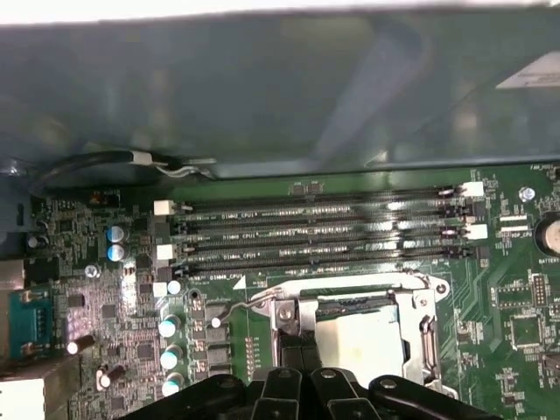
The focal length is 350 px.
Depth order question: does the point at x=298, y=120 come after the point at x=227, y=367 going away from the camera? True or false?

false

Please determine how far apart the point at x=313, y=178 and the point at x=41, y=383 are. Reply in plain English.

The point at x=313, y=178 and the point at x=41, y=383 are 5.9 inches apart.

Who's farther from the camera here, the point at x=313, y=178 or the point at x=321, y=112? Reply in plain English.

Between the point at x=313, y=178 and the point at x=321, y=112, the object deeper in the scene is the point at x=313, y=178.

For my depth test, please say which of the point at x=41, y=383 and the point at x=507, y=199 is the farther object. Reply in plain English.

Of the point at x=41, y=383 and the point at x=507, y=199, the one sitting further away is the point at x=507, y=199.

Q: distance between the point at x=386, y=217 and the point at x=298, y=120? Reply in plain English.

The distance separating the point at x=386, y=217 and the point at x=298, y=120 is roughly 3.8 inches.

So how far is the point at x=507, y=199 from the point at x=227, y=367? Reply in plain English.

A straight line from the point at x=507, y=199 to the point at x=227, y=367 would be 6.7 inches long.

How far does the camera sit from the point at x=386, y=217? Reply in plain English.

The range from the camera to the point at x=386, y=217 is 7.0 inches.

